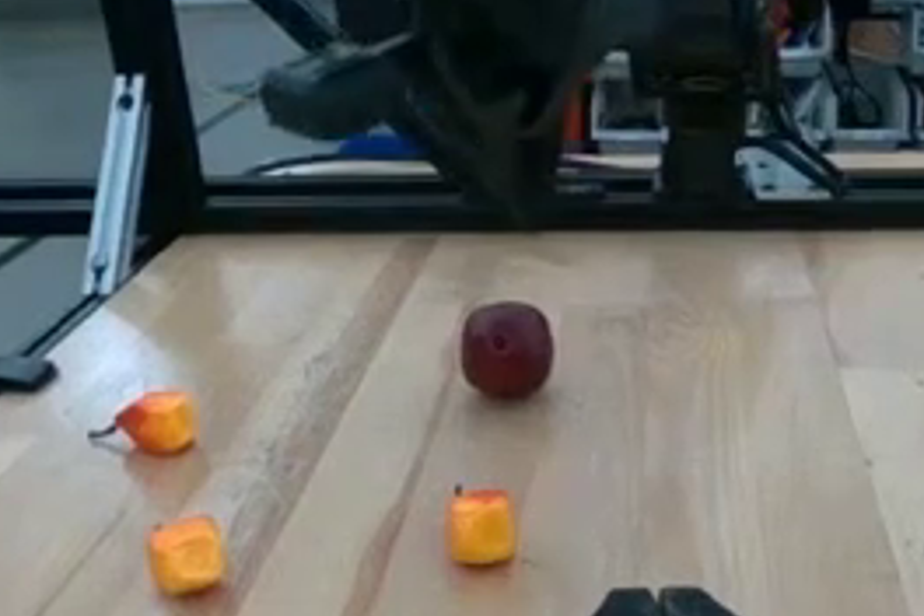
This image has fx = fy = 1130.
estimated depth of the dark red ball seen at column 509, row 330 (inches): 20
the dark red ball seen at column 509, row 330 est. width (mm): 42
